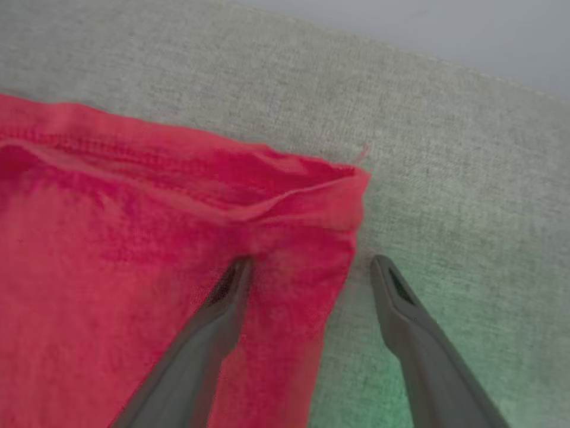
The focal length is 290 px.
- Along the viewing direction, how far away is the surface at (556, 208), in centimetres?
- 11.8 centimetres
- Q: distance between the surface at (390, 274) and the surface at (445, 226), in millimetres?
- 45 millimetres
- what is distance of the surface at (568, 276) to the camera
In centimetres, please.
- 11.5 centimetres
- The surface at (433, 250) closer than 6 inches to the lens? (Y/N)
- Y
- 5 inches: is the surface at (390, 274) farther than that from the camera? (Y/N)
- N
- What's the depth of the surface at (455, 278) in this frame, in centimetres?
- 11.4 centimetres
